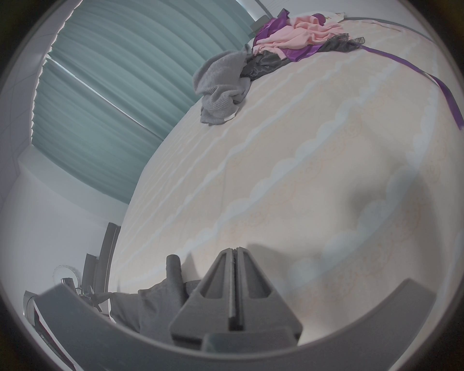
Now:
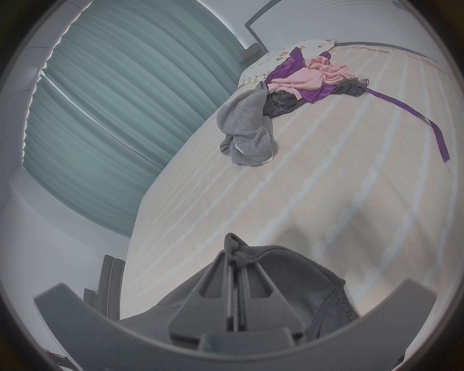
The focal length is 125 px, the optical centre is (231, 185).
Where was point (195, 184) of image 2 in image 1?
[176, 148]
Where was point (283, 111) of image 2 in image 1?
[263, 71]
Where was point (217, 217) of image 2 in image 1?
[178, 174]
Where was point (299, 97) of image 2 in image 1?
[282, 56]
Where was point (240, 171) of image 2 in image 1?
[207, 131]
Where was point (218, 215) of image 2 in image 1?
[179, 172]
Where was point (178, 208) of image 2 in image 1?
[160, 170]
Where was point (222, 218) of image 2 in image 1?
[180, 174]
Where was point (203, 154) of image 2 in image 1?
[191, 121]
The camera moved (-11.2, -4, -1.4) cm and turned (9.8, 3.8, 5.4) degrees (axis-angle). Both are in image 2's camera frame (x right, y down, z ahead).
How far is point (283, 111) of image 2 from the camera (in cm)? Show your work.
In image 1: (263, 71)
Lens distortion: too large to triangulate
Depth by eye ≈ 32.1 cm
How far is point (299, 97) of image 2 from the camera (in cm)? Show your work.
In image 1: (282, 56)
Lens distortion: too large to triangulate
Depth by eye ≈ 28.9 cm
